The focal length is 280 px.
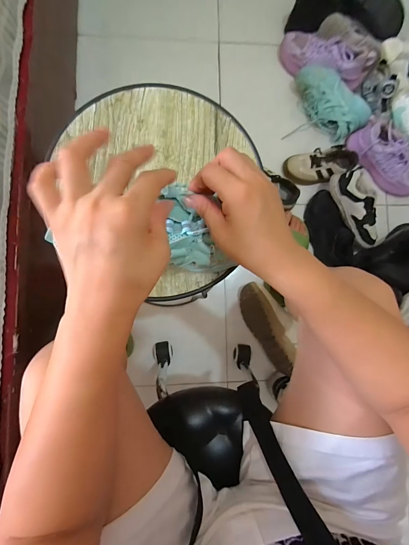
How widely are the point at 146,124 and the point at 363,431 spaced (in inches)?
18.22

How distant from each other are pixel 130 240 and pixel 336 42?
91.4cm

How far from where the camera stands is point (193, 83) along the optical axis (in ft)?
2.707

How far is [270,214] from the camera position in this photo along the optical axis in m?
0.244

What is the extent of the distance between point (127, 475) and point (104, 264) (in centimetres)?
24.6

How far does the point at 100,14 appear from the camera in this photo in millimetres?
761

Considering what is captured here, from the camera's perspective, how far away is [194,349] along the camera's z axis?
0.780m

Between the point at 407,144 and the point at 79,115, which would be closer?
the point at 79,115

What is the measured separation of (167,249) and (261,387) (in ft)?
2.154

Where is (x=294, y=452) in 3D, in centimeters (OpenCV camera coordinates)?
(11.8, 23.6, 36.1)

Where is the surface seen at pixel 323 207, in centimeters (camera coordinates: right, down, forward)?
(32.5, -17.6, 74.8)

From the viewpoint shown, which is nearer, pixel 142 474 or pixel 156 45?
pixel 142 474

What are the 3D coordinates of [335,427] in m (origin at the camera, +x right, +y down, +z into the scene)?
(0.159, 0.188, 0.334)

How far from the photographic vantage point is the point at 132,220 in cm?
19.4

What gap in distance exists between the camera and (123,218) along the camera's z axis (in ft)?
0.625

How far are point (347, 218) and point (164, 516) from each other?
2.428 feet

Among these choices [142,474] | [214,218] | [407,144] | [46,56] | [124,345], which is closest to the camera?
[124,345]

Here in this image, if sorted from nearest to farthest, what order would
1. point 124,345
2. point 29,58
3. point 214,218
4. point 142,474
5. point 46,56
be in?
point 124,345, point 214,218, point 142,474, point 29,58, point 46,56

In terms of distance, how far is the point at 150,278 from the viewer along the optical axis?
21.3 cm

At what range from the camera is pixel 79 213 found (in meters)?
0.194

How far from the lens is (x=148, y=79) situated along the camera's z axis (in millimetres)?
805

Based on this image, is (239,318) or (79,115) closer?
(79,115)

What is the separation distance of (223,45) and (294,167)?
0.445 m
